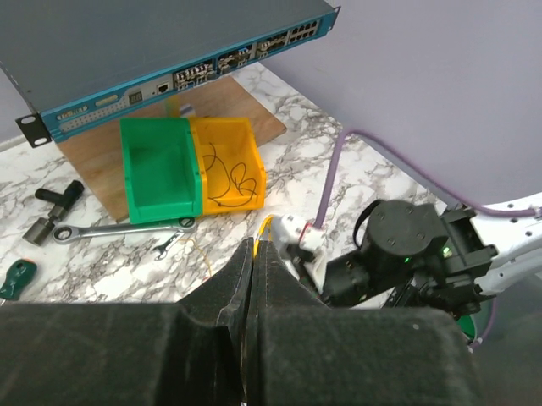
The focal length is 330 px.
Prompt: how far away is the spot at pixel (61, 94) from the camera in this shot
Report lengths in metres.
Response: 0.332

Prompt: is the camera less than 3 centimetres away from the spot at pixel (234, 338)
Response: no

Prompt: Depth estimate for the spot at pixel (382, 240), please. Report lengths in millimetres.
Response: 295

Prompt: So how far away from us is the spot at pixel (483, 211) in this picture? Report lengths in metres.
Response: 0.357

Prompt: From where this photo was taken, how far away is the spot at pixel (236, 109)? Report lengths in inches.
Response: 31.3

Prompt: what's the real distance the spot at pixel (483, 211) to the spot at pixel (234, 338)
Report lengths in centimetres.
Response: 38.1

